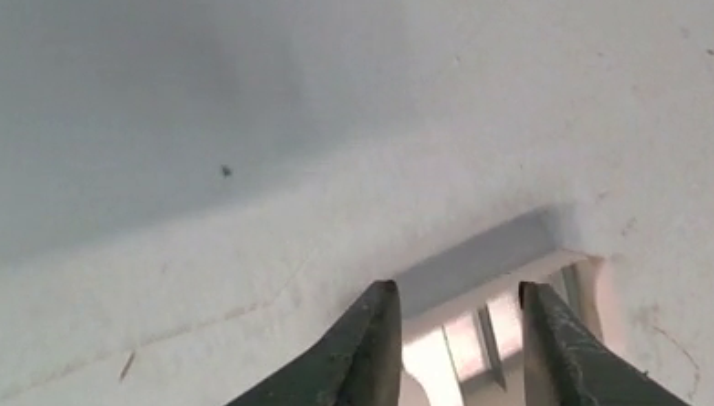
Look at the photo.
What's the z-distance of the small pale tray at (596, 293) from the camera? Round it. 8 inches
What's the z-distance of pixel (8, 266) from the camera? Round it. 6 inches
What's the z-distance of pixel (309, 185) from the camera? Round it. 7 inches
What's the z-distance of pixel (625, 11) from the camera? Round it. 7 inches
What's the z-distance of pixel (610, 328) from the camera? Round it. 8 inches
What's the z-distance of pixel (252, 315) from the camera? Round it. 7 inches
